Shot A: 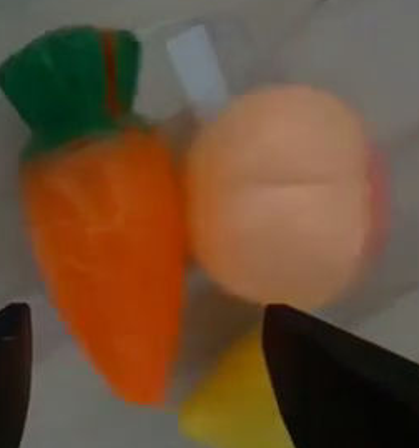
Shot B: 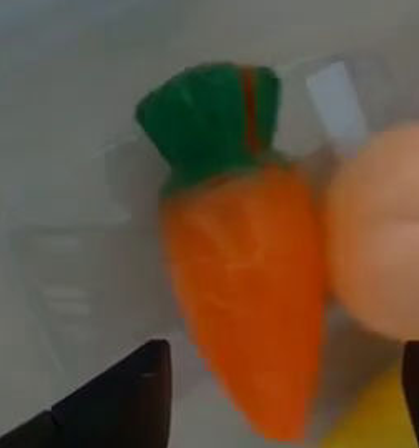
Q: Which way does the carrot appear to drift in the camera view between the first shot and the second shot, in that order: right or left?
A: right
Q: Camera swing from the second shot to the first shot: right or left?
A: right
